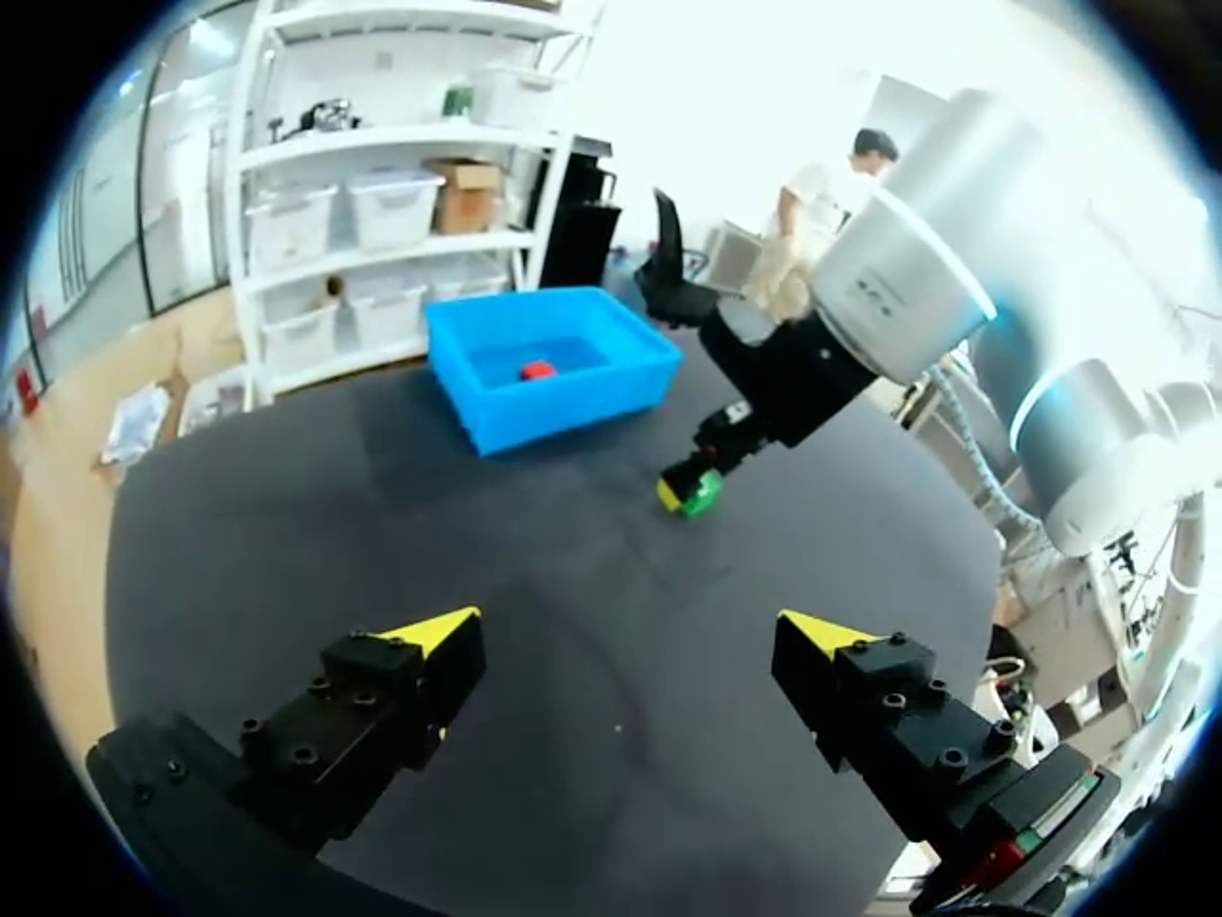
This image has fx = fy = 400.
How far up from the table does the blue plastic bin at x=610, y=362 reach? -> roughly 6.9 centimeters
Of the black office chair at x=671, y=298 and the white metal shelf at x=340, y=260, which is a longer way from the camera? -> the black office chair
